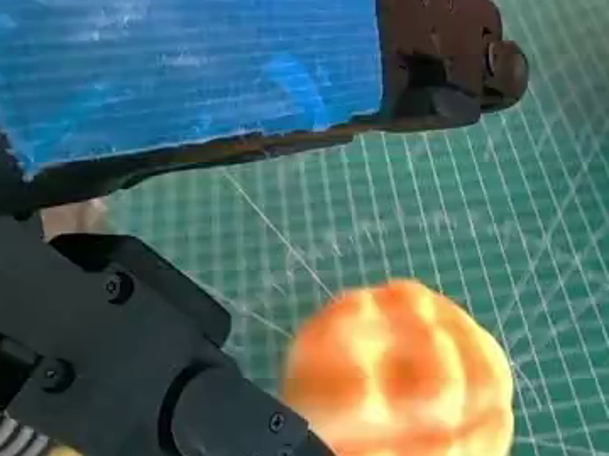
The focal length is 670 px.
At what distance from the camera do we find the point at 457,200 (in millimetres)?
281

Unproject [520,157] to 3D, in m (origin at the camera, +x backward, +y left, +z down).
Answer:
(-0.291, -0.098, -0.032)

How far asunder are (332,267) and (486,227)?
67mm

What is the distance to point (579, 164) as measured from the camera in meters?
0.29

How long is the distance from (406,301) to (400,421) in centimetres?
3.6

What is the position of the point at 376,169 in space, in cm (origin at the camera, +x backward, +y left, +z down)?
(-29.4, -3.2, -2.6)

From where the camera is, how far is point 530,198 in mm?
278

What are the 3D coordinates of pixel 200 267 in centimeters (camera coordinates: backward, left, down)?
(-27.4, 4.1, 1.6)

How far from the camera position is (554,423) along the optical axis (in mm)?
224

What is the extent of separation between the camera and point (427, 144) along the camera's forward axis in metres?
0.30

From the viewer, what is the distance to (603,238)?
0.864 feet

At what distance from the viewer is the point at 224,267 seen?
0.27 m

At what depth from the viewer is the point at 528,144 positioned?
295 millimetres

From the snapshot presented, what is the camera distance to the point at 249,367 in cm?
24.8

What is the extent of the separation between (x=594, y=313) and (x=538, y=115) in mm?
105

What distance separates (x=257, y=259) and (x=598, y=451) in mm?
146
